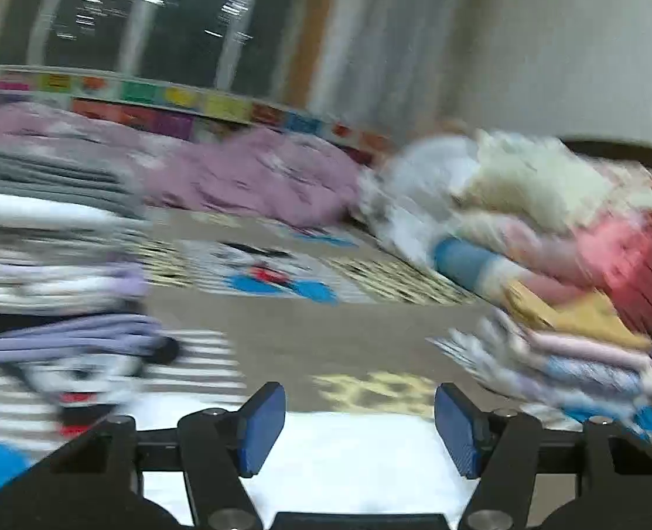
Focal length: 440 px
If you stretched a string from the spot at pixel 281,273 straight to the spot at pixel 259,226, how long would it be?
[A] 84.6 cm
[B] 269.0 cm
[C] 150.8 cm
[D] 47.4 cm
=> D
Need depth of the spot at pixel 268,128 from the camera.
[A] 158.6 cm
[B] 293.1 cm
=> A
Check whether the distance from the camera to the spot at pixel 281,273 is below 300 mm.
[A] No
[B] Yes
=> A
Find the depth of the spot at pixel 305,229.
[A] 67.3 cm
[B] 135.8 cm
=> B
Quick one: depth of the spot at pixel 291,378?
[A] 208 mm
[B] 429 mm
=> B
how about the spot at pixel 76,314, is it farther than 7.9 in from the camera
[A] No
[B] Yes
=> B
